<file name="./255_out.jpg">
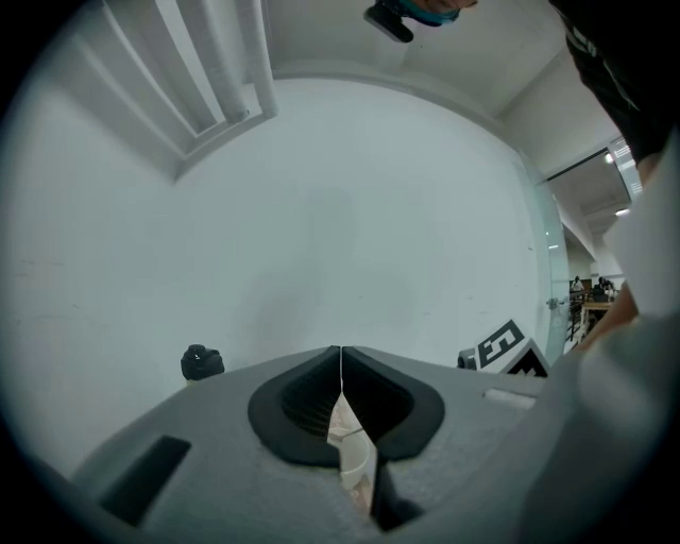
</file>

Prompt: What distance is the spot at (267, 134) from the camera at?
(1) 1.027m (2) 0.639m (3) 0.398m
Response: 2

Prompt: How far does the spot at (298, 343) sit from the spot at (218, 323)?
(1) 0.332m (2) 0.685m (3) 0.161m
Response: 1

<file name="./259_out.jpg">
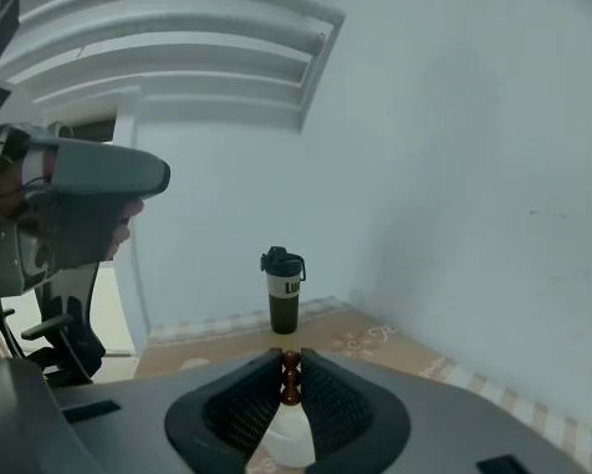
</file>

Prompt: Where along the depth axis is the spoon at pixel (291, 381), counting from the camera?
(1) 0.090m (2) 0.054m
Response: 1

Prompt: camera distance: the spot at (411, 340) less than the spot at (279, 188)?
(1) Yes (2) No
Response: 1

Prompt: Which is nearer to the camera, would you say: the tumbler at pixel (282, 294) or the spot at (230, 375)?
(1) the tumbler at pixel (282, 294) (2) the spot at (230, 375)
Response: 2

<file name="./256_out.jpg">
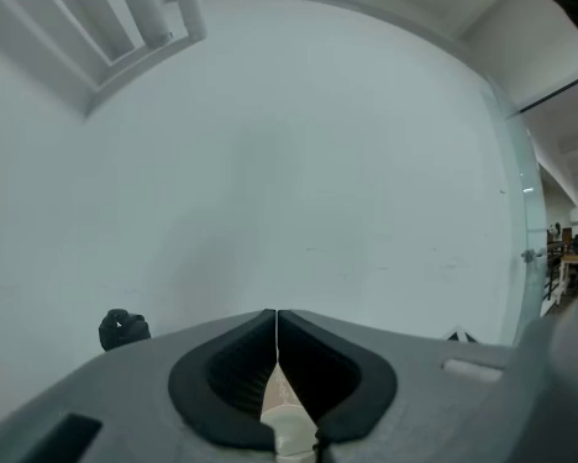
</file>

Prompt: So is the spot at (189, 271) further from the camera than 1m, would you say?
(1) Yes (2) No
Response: 2

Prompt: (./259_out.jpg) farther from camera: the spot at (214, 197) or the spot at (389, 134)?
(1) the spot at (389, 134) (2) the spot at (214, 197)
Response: 2

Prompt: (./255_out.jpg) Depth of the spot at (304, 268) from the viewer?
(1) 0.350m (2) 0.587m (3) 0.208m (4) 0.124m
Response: 2

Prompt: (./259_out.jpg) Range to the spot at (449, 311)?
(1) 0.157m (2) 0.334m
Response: 2

